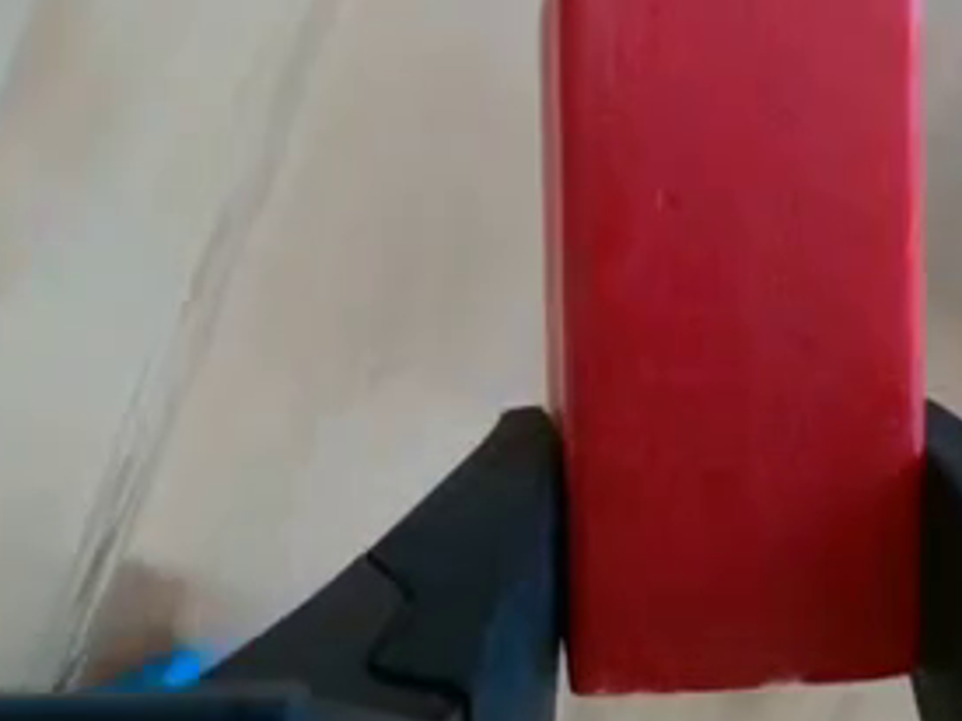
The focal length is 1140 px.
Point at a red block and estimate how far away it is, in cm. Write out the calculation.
Pixel: (736, 166)
Edge pixels: (550, 315), (921, 315)
Apparent size = 921 - 550 = 371 px
Real size ≈ 3.0 cm
Depth = focal length · real size / apparent size = 1140 · 3.0 / 371 = 9.2 cm
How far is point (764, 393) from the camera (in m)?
0.090
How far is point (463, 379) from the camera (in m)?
0.198
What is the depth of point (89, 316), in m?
0.190
